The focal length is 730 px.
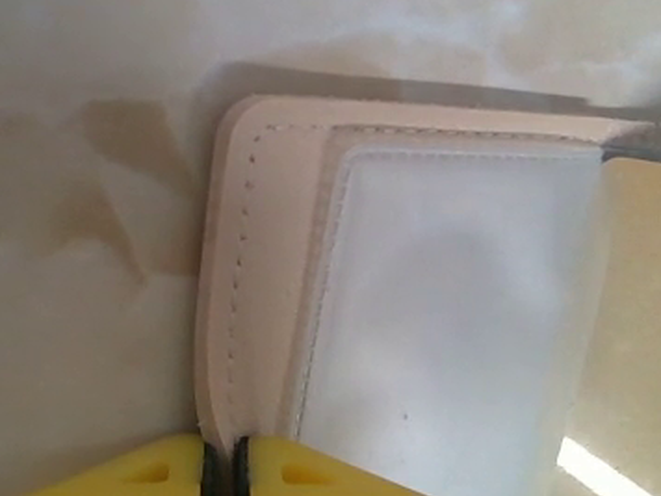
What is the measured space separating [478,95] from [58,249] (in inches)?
2.23

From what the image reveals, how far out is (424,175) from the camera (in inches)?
3.83

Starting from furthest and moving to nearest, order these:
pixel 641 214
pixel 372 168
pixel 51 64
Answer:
pixel 641 214
pixel 372 168
pixel 51 64

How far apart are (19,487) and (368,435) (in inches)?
1.87

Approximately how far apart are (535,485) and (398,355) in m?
0.04

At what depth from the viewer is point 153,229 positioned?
80 millimetres

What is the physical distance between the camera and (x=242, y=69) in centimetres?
7.9

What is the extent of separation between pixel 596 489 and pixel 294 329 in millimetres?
66

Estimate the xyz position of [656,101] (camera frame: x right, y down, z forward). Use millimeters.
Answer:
(48, -22, 116)

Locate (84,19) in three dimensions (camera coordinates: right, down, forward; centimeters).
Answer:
(-2.4, -2.3, 6.9)

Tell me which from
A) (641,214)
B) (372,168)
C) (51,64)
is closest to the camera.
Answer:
(51,64)

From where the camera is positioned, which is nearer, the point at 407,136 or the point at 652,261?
the point at 407,136

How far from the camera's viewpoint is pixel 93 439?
0.09m

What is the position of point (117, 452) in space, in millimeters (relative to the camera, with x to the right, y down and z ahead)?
(-26, 25, 87)

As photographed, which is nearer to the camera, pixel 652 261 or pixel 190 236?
pixel 190 236

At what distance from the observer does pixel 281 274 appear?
90 millimetres

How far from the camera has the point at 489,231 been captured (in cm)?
10.6

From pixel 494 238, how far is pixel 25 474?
0.227 feet

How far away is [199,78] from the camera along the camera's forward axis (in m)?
0.08

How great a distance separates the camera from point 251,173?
83mm

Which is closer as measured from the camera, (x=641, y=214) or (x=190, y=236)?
(x=190, y=236)

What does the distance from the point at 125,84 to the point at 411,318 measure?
52mm

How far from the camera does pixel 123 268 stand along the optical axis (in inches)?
3.13
